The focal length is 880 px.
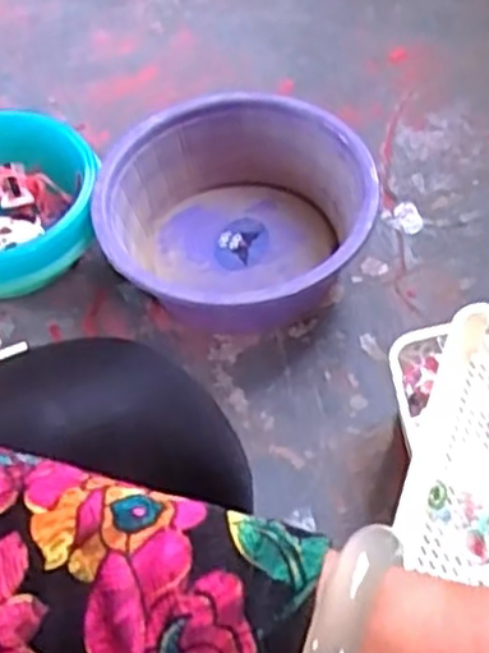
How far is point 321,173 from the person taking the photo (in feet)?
3.328

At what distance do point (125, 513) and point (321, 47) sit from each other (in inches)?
40.90

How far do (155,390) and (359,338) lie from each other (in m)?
0.586

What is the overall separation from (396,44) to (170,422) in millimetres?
985

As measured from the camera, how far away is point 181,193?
1049 millimetres

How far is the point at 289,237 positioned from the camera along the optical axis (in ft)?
3.321

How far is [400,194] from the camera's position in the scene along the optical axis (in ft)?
3.400

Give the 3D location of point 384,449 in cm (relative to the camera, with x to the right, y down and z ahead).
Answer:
(13.5, 11.8, 85.0)

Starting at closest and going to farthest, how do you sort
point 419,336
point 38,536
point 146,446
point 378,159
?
1. point 38,536
2. point 146,446
3. point 419,336
4. point 378,159

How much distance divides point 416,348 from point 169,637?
59.5 centimetres

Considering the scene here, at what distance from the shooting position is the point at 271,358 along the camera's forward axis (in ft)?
3.042

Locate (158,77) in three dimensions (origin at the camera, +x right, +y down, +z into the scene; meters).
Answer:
(-0.120, -0.351, 1.245)

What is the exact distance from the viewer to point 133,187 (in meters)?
1.001

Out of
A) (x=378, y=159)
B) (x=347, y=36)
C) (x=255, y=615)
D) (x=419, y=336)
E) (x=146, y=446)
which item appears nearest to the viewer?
(x=255, y=615)

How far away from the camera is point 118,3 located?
1347 millimetres

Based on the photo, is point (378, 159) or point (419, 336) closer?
point (419, 336)

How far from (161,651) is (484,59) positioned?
108.2 cm

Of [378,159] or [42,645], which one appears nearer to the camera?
[42,645]

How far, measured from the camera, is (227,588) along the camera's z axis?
0.239m

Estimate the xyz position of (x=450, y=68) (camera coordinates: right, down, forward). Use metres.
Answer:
(0.274, -0.343, 1.172)

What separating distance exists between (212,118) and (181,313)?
25.3cm

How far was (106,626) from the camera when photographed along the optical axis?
0.800ft

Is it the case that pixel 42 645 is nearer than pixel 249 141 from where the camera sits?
Yes
